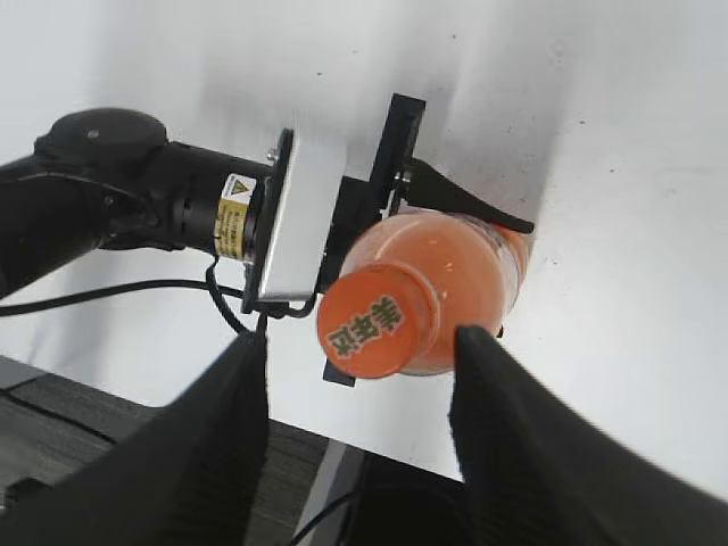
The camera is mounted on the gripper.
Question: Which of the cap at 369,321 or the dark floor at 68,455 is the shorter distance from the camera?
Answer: The cap.

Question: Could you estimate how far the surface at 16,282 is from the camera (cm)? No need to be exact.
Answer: 25 cm.

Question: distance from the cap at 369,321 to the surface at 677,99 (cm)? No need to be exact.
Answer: 28 cm.

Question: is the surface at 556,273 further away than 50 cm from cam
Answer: No.

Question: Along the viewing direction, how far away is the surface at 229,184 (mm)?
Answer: 292 mm.

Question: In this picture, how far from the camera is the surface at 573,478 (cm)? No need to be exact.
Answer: 7 cm.

